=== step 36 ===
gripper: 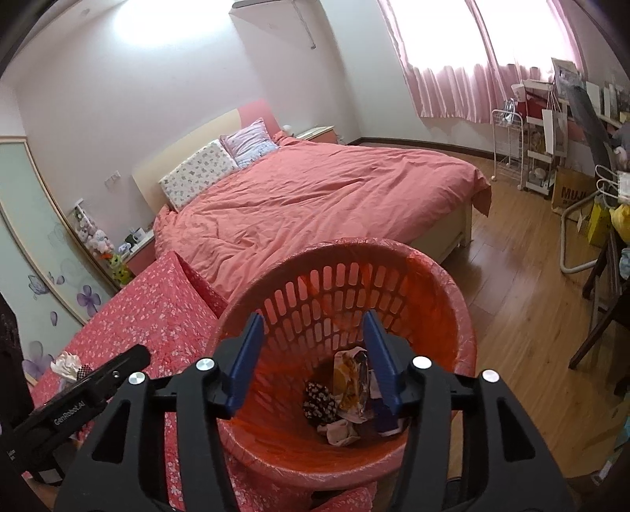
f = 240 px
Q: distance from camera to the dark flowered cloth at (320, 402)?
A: 13.6 inches
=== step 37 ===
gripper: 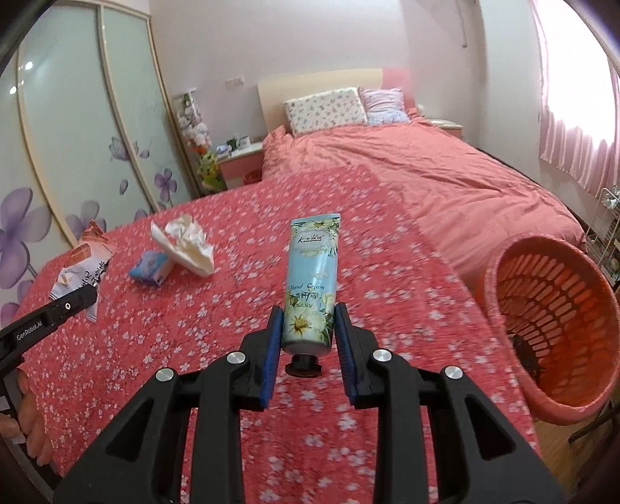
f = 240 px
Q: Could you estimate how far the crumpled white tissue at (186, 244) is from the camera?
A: 10.2 inches
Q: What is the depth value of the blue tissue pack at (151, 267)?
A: 10.6 inches
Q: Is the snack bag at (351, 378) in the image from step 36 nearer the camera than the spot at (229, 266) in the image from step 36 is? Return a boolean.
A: True
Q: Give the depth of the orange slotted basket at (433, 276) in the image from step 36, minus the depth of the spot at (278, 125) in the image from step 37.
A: -65.6 inches
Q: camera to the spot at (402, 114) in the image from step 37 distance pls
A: 69.3 inches
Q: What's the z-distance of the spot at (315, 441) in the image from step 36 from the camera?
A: 10.8 inches
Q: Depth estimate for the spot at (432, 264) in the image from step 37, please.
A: 8.9 inches
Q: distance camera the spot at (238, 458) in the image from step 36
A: 5.4 inches
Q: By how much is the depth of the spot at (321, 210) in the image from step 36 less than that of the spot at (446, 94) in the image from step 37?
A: 39.5 inches
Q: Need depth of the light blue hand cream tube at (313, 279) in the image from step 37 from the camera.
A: 4.7 inches
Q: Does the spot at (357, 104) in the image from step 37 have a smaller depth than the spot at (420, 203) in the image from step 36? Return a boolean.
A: False
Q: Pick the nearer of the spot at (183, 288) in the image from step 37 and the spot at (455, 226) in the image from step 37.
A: The spot at (183, 288) in the image from step 37
